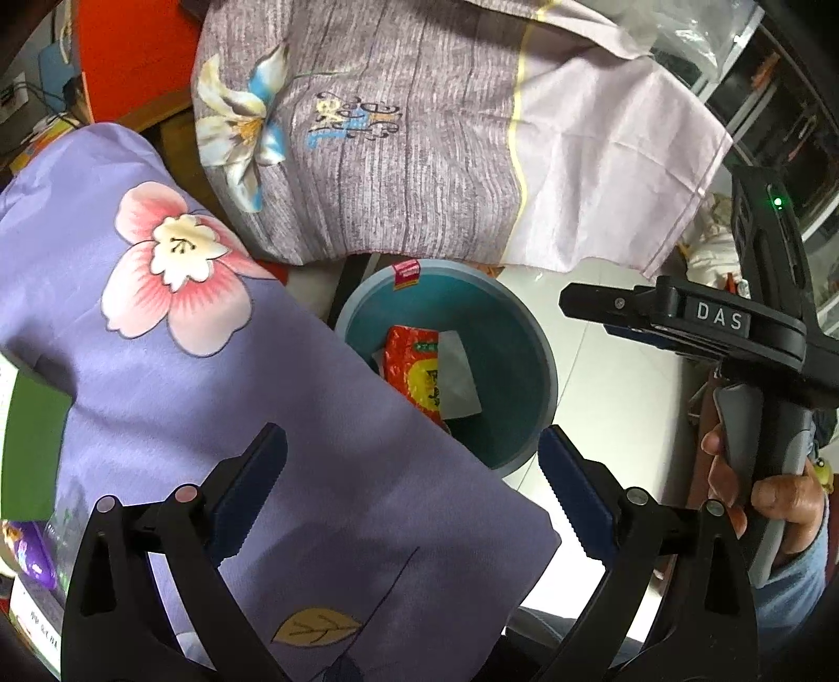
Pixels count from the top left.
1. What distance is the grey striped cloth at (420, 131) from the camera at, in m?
0.336 meters or so.
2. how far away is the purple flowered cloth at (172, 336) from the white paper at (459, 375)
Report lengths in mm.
The distance is about 357 millimeters.
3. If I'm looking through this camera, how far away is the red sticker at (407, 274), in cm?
Roughly 33.0 centimeters.
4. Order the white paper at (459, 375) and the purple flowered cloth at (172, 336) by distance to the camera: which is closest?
The purple flowered cloth, by the look of it.
